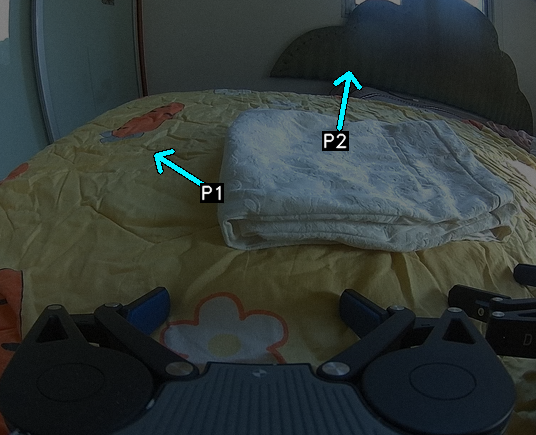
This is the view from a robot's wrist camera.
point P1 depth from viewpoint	12.1 inches
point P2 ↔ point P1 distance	53.5 inches
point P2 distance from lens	50.7 inches
